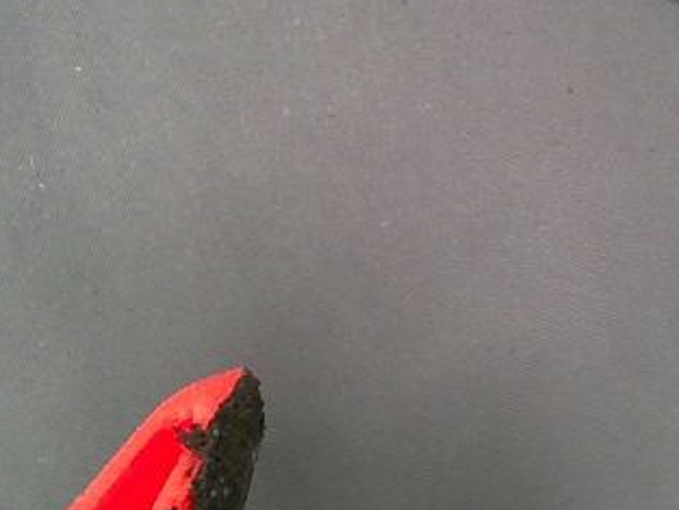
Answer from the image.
<question>From the camera, how far is the surface at column 497, row 163? Say it as you would aloud.</question>
<answer>twenty-two centimetres</answer>
<question>Measure the straight-line distance from the surface at column 352, row 239 to the surface at column 313, row 46. Say it as you would aloud.</question>
<answer>five centimetres</answer>
<question>What's the distance to the surface at column 491, row 354 from the camera position? Say it as you would aloud.</question>
<answer>twenty-two centimetres</answer>
<question>At what distance from the camera does the surface at column 194, row 168 appear? Say it as you would aloud.</question>
<answer>twenty-one centimetres</answer>
<question>Estimate how far from the lens the surface at column 313, row 46 is. Say it as you would aloud.</question>
<answer>twenty-one centimetres</answer>
<question>How far does the camera sit from the surface at column 352, row 239? Say it as you would aloud.</question>
<answer>twenty-one centimetres</answer>
<question>Is the surface at column 677, row 176 less than 10 centimetres away from where the picture was taken? True or false?</question>
<answer>false</answer>
<question>More than 40 centimetres between the camera and the surface at column 508, row 391? True or false?</question>
<answer>false</answer>
